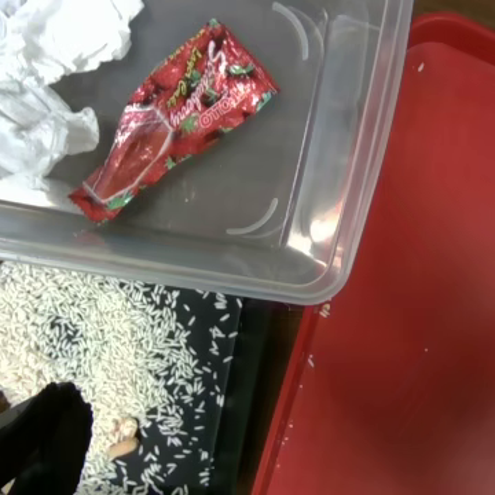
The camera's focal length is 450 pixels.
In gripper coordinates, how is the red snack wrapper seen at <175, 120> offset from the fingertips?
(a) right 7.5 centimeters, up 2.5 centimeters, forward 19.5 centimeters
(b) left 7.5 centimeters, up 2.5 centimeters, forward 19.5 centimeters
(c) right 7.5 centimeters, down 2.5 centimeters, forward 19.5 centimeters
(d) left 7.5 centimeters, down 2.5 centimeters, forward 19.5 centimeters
b
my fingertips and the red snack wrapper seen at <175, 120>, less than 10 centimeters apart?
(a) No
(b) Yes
a
